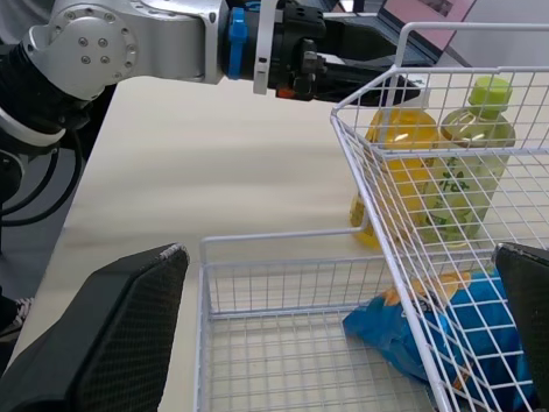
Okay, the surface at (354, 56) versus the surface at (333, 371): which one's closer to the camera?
The surface at (333, 371).
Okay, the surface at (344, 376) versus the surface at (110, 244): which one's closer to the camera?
The surface at (344, 376).
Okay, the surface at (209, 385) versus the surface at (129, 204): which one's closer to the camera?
The surface at (209, 385).
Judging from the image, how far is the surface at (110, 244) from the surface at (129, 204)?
5.8 centimeters.
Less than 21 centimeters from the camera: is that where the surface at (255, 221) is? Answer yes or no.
No.
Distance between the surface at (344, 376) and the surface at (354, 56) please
24.0 centimeters.
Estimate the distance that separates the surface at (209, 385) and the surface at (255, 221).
16.2 centimeters.
